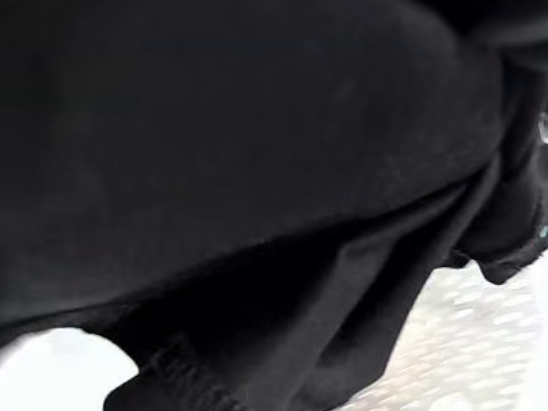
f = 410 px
Between point [65, 381] and point [338, 178], the one closer to the camera is point [338, 178].
Of point [254, 145] and point [505, 239], the one in front from the camera's view is point [254, 145].
The distance from the camera to point [233, 214] is 6.6cm.
The z-distance from the camera to point [105, 282] is 6.5cm.
As the crow flies, point [34, 379] to point [254, 145] is 7.3cm.
